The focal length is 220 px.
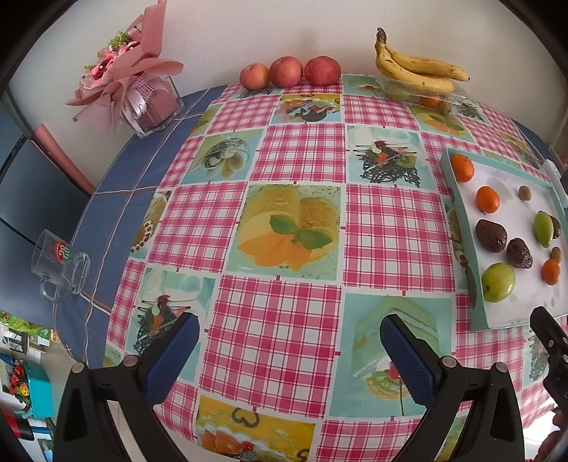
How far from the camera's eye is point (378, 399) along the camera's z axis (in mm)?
144

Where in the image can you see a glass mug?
[59,265]

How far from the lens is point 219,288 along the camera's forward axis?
0.21m

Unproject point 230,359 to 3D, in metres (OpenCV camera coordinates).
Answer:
(-0.053, 0.102, 0.181)

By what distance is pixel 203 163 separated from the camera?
1.001 ft

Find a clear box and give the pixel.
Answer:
(414, 93)

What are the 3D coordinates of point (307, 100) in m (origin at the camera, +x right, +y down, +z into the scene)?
(0.036, -0.272, 0.330)

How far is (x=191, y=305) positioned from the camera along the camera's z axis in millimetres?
212

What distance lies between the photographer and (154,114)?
0.37 metres

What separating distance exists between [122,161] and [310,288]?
53.4 centimetres

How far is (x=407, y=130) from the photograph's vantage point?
0.26 m

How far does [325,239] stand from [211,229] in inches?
5.26

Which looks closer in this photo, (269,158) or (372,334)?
(372,334)

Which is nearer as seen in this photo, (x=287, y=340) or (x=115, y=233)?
(x=287, y=340)

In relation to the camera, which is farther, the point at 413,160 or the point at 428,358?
the point at 413,160

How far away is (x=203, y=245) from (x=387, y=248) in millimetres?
201

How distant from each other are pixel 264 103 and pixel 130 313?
0.41 m

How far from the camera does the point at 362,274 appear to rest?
7.75 inches

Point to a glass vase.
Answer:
[141, 92]

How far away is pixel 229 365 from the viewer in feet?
0.59
